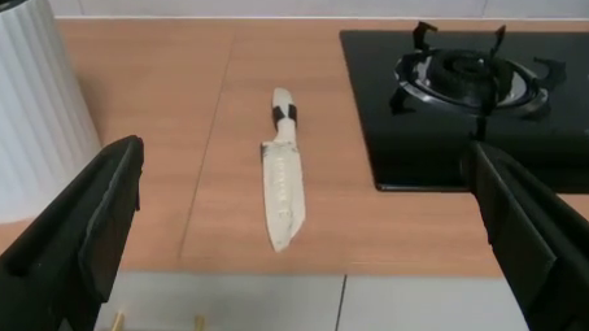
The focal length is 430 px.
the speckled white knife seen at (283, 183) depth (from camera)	436 millimeters
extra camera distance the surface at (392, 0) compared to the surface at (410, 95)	230 millimeters
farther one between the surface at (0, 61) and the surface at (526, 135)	The surface at (526, 135)
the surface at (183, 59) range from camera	684 millimeters
